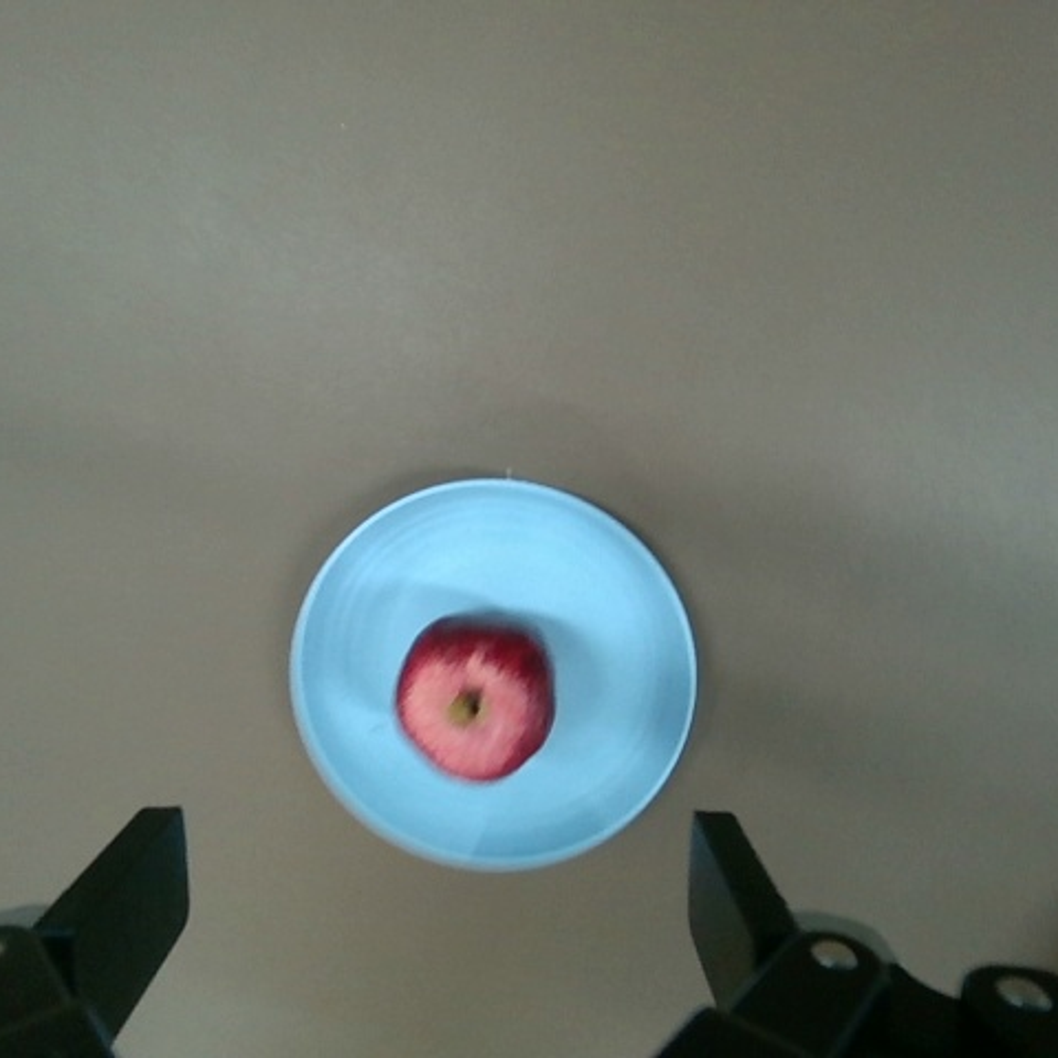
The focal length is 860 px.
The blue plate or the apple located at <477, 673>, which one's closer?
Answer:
apple
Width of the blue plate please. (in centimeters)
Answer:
19.7
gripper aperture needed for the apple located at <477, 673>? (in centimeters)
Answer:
6.7
